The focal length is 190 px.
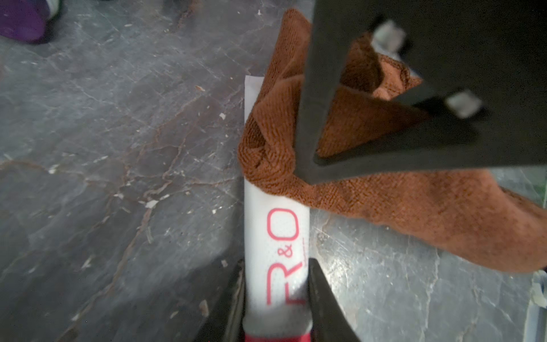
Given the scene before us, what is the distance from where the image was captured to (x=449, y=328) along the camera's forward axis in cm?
11.6

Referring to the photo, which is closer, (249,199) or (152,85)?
(249,199)

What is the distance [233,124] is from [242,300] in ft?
0.307

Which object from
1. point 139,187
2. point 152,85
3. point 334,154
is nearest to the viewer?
point 334,154

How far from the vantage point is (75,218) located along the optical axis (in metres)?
0.089

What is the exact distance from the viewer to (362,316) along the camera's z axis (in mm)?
106

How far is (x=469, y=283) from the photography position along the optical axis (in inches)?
5.14

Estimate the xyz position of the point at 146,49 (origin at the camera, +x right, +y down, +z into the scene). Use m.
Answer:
(-0.088, -0.076, 0.131)

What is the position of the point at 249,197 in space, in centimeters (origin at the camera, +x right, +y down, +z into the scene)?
(-1.2, 1.4, 9.4)

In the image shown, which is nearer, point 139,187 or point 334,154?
point 334,154

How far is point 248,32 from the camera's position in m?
0.162

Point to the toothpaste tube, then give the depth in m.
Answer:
(276,231), 0.086 m

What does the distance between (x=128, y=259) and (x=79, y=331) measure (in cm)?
2.7

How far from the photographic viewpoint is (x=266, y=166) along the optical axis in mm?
83

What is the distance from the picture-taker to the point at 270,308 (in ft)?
0.246

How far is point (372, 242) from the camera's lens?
0.403 feet
